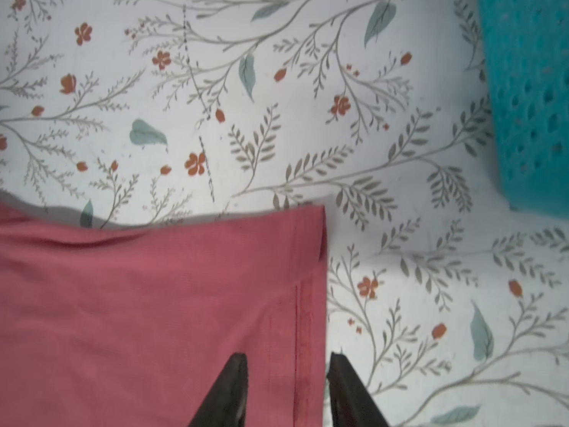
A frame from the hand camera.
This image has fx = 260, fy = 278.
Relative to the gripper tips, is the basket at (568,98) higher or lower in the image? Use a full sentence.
In the image, the basket at (568,98) appears higher than the gripper tips.

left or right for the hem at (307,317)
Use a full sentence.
From the hand's current position, the hem at (307,317) is to the right.

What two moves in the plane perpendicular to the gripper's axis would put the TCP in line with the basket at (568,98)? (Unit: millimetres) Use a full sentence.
The alignment correction needed for the basket at (568,98) in gripper coordinates is 102 mm to the right and 83 mm up.

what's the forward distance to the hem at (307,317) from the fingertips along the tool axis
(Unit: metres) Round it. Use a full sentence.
To be level with the hem at (307,317), the gripper must still advance 0.06 m.

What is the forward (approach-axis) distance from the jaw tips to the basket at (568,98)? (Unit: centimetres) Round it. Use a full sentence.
The forward offset of the basket at (568,98) from the gripper's fingertips along the tool axis is 4 cm.

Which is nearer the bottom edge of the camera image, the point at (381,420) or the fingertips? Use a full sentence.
The point at (381,420) is closer to the bottom edge than the fingertips.

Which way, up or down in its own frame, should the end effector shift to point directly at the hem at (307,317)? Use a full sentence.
For pointing at the hem at (307,317), the required vertical shift in the gripper's frame is down.

